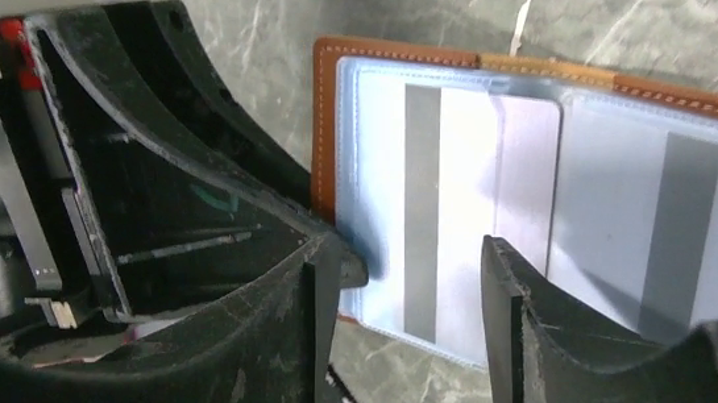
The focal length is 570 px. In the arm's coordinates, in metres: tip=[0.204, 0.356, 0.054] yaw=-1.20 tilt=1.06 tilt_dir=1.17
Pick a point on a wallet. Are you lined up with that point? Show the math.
Wallet: at (679, 198)
Where the gripper would land if it went straight down: (491, 230)
Error right in the picture ≈ 0.053 m
Error up in the picture ≈ 0.019 m
Picture right, in the arm's axes = (cos(yaw), sin(yaw)) = (cos(-1.20), sin(-1.20)) = (0.362, -0.932)
Picture up, in the arm's axes = (-sin(yaw), cos(yaw)) = (0.932, 0.362)
Move = error right × picture right + error up × picture up = 0.053 × (0.362, -0.932) + 0.019 × (0.932, 0.362) = (0.037, -0.043) m
Target = tip + move = (0.204, 0.356) + (0.037, -0.043) = (0.241, 0.313) m
Distance to move = √(0.037² + (-0.043)²) = 0.057 m
Lined up (within 0.02 m)? 0.057 ≥ 0.02, so no
